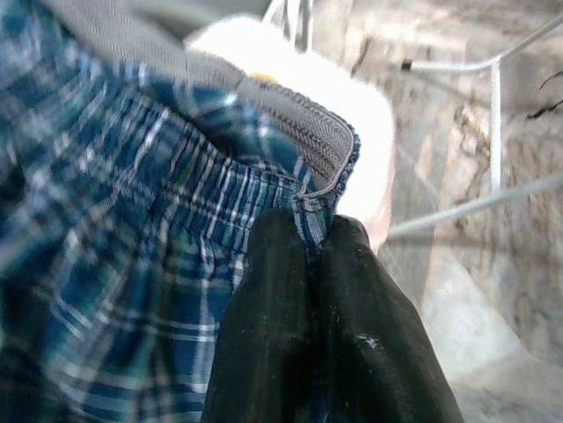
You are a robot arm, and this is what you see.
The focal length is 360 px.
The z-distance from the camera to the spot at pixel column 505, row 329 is 74.9 centimetres.
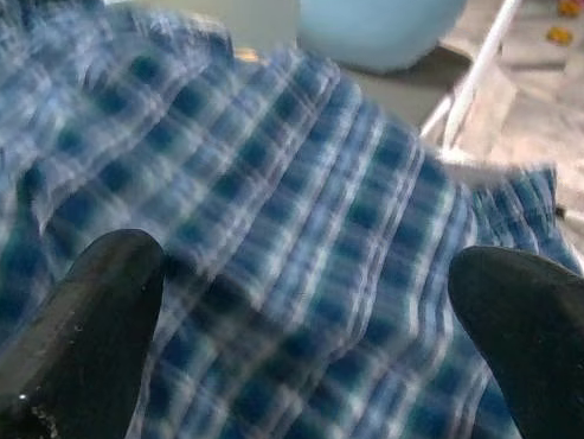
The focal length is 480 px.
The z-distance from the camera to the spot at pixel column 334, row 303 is 12.9 centimetres.
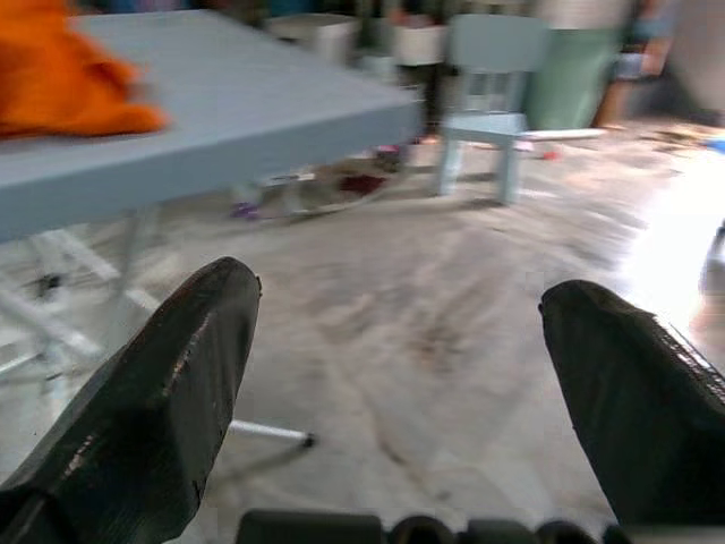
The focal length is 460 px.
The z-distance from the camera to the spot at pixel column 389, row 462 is 92.3 centimetres.
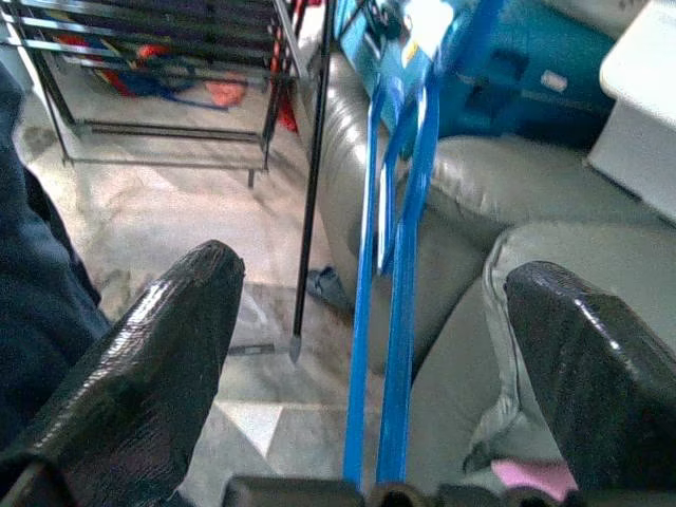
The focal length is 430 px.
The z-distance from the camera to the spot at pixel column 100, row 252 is 97.6 centimetres.
